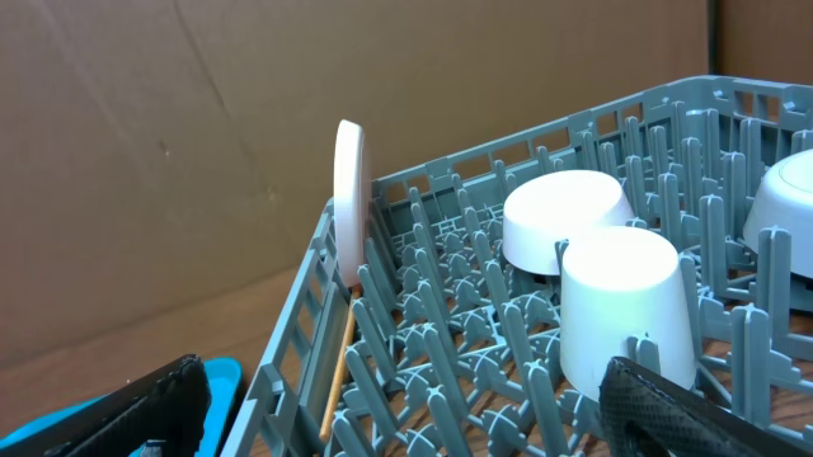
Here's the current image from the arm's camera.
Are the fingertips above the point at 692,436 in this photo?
yes
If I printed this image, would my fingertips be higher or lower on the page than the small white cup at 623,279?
lower
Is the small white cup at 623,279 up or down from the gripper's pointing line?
down
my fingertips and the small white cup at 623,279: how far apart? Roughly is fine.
0.16 meters
